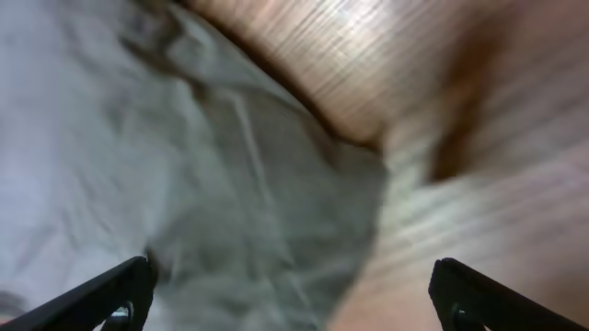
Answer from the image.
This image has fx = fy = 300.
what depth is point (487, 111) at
Point (487, 111) is at a depth of 9.8 centimeters.

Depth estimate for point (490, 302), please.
Point (490, 302) sits 6.7 centimeters from the camera.

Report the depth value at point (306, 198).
Looking through the camera, point (306, 198) is about 13.4 centimeters away.

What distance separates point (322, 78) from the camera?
The depth of point (322, 78) is 11.2 centimeters.

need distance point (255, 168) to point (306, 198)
The actual distance between point (255, 168) and point (306, 198) is close to 2.7 centimeters.

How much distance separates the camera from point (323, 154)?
Point (323, 154) is at a depth of 12.4 centimeters.

